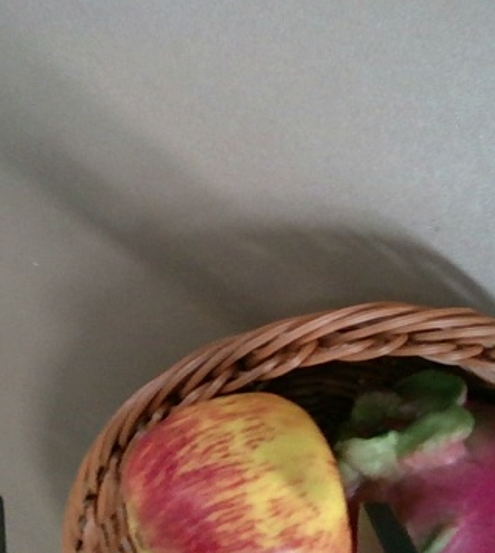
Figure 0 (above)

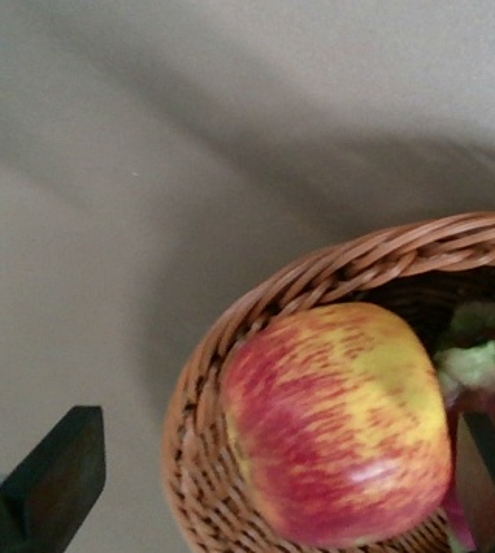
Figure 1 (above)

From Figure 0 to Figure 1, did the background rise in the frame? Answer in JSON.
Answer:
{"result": "yes"}
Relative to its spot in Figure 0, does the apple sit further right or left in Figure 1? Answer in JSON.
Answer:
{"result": "right"}
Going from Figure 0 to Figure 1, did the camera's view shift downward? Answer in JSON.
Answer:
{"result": "yes"}
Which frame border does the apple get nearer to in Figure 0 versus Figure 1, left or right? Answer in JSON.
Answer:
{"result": "left"}
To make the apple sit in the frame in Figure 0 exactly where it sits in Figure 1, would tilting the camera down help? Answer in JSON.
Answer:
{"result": "yes"}
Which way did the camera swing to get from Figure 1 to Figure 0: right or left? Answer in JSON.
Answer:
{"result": "right"}
